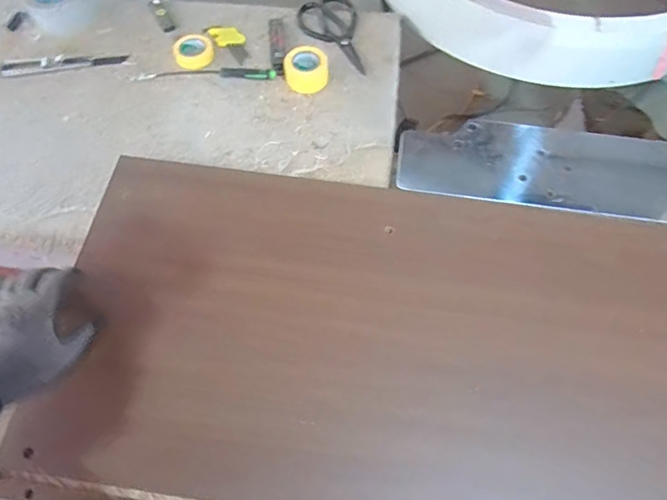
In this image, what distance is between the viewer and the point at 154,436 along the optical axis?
1.659ft

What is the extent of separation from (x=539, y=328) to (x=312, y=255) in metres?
0.282

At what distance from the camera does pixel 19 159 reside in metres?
0.695

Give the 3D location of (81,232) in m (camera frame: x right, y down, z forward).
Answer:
(-0.338, -0.023, 0.626)

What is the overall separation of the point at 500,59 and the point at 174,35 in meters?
0.542

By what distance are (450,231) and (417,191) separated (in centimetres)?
7.5

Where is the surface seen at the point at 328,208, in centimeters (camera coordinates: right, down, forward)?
(-0.7, -5.5, 61.8)

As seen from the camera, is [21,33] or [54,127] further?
[21,33]

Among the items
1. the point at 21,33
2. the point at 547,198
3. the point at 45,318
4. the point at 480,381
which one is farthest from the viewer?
the point at 21,33

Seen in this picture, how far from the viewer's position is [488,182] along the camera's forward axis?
0.631 meters

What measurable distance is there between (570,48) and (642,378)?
46.5cm

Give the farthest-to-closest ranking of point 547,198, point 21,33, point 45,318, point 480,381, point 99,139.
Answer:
point 21,33
point 99,139
point 547,198
point 480,381
point 45,318

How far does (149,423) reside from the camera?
0.512 meters

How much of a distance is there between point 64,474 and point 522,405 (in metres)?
0.489

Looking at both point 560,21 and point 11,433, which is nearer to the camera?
point 11,433

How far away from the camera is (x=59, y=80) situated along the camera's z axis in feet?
2.481

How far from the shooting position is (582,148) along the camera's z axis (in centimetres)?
65.5

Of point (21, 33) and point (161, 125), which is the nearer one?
point (161, 125)

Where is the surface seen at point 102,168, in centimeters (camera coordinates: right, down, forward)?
(-32.9, -11.7, 66.4)

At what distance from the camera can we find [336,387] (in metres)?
0.521

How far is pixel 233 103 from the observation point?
71.6 cm

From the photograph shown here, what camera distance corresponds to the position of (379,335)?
21.23 inches

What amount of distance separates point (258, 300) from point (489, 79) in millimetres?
1635
